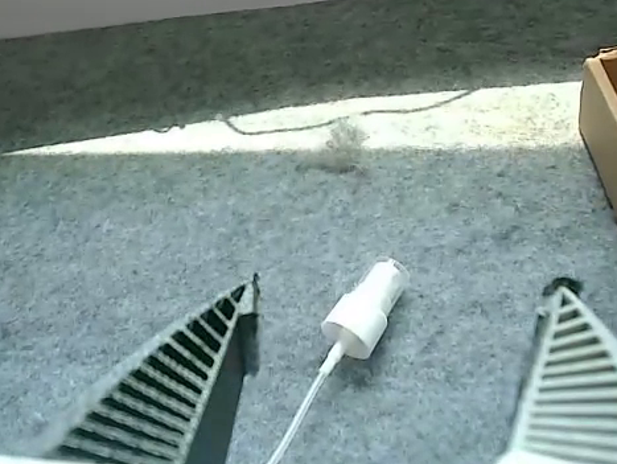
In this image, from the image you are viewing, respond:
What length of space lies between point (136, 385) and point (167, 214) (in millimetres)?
237

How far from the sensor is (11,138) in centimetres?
40.2

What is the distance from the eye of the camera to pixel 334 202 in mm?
309

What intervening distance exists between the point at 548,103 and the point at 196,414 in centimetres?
28.9

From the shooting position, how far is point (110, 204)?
0.341 metres

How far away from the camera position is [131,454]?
8.6cm

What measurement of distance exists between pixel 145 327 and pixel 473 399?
0.149 metres

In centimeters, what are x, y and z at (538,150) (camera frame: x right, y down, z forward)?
(11.5, -4.1, 30.7)

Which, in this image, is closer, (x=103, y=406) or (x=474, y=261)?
(x=103, y=406)

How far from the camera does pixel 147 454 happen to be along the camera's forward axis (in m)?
0.087

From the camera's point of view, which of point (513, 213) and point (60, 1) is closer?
point (513, 213)

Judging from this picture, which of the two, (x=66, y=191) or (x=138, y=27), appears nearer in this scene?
(x=66, y=191)

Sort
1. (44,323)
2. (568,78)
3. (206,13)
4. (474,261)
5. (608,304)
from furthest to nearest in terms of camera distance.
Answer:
(206,13) → (568,78) → (44,323) → (474,261) → (608,304)

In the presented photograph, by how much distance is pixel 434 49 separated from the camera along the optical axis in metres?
0.375

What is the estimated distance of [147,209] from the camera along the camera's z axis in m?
0.333

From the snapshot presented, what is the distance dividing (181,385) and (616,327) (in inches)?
7.83

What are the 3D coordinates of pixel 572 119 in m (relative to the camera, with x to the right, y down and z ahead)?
(0.136, -0.058, 0.315)

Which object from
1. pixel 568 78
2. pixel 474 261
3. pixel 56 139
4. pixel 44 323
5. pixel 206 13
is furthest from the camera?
pixel 206 13

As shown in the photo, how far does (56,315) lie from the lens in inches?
11.68

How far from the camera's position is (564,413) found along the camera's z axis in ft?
0.294

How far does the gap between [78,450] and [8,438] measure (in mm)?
208

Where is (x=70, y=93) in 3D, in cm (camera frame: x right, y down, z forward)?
(-17.4, -10.1, 42.4)

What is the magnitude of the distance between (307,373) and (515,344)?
0.084 meters
